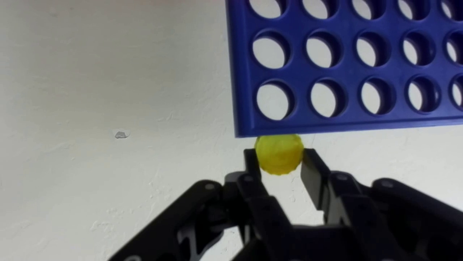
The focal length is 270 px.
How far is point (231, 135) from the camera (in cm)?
37.3
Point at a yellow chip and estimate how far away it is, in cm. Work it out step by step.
Position in the image: (279, 148)
Edge pixels: (278, 135), (280, 175)
Apparent size = √((280 − 278)² + (175 − 135)²) = 40 px
Actual size ≈ 2.5 cm
Distance from the camera = focal length × actual size / apparent size = 270 × 2.5 / 40 = 16.9 cm
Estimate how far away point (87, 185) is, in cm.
31.7
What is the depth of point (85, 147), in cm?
32.0
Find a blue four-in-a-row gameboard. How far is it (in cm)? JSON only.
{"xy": [433, 29], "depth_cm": 18.6}
